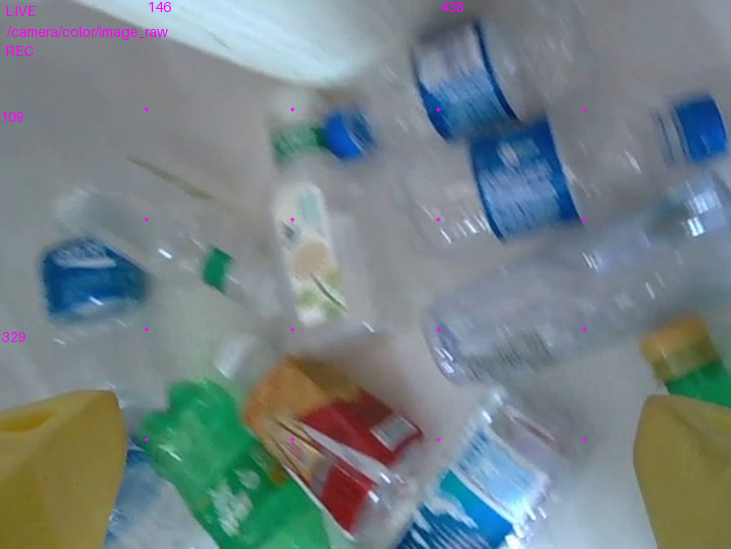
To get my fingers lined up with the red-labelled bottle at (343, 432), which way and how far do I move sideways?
left by 1.7 cm

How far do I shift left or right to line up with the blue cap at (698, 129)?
right by 14.4 cm

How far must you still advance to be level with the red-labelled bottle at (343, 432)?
16.6 cm

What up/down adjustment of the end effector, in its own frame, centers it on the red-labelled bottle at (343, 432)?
down by 18.0 cm

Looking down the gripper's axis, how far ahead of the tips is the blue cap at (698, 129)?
20.0 cm

